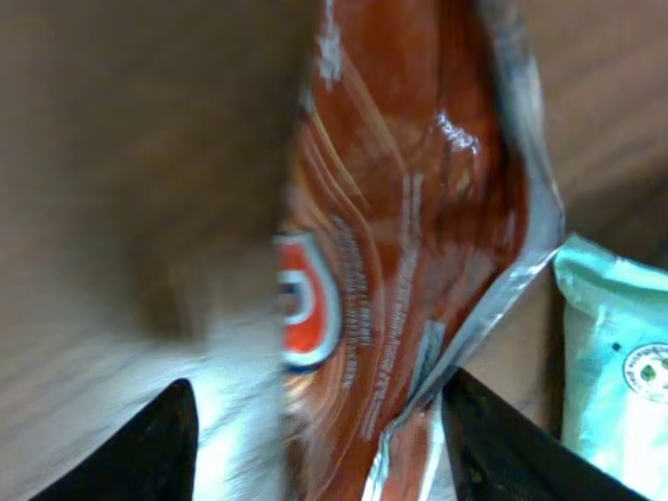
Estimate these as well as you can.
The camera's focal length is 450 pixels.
Q: Estimate the camera's range to pixel x=22, y=237.
(A) 3 cm
(B) 9 cm
(C) 18 cm
(D) 5 cm
A: B
Q: Range to pixel x=600, y=102?
(A) 6 cm
(B) 11 cm
A: B
Q: Which is at a greater distance from the camera, pixel x=610, y=160 or pixel x=272, y=35?
(A) pixel x=272, y=35
(B) pixel x=610, y=160
A: B
Q: what is distance of pixel x=494, y=316 to the camera
(A) 6 cm
(B) 3 cm
(C) 12 cm
A: C
